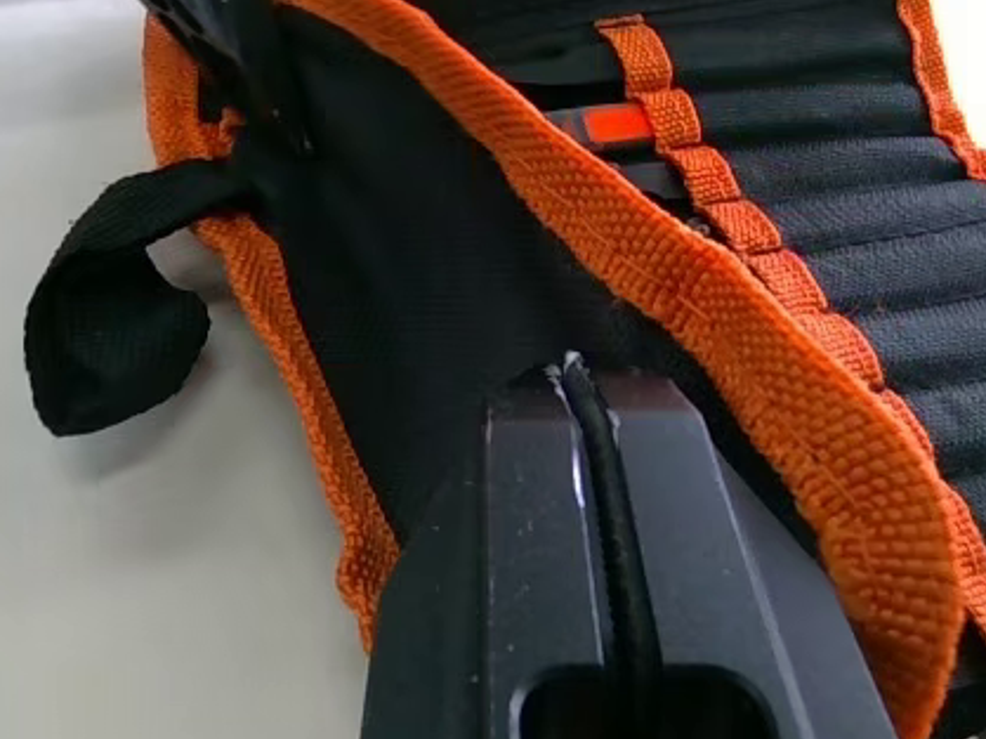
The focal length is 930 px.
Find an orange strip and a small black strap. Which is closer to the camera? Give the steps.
Orange strip: at (850, 461), depth ≈ 8.7 cm
Small black strap: at (112, 331), depth ≈ 12.8 cm
Comparison: 8.7 < 12.8
Answer: orange strip
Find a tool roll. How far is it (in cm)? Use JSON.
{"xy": [656, 135], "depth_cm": 16.6}
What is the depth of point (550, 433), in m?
0.075
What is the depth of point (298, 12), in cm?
14.5
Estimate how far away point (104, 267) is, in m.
0.132
